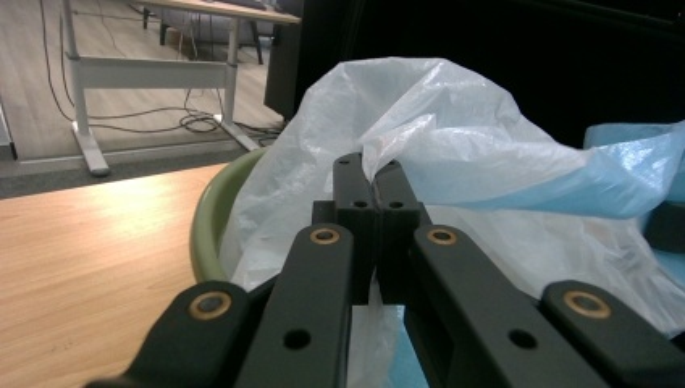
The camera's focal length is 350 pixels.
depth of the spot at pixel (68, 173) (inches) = 57.5
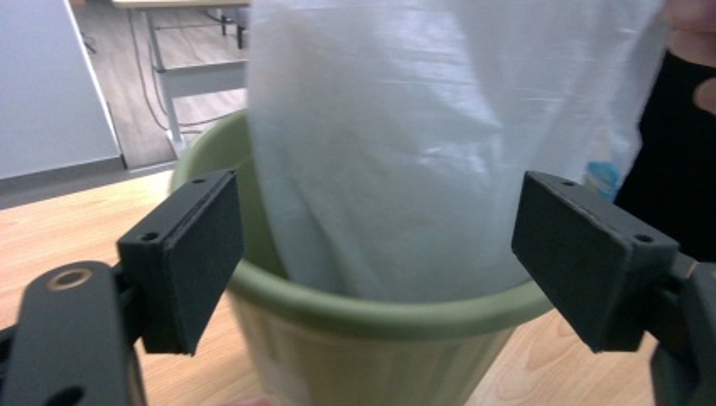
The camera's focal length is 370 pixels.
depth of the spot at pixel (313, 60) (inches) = 6.5
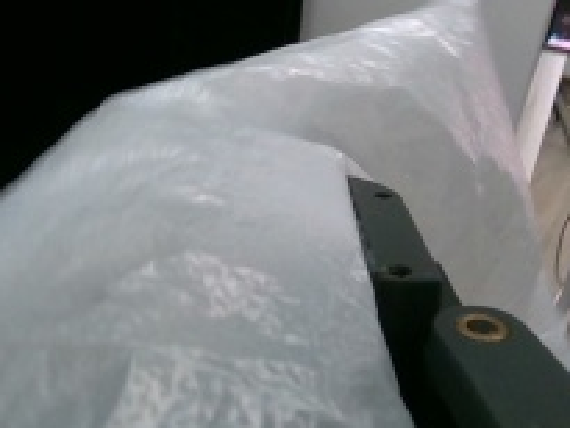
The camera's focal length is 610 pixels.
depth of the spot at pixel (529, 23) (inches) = 65.3
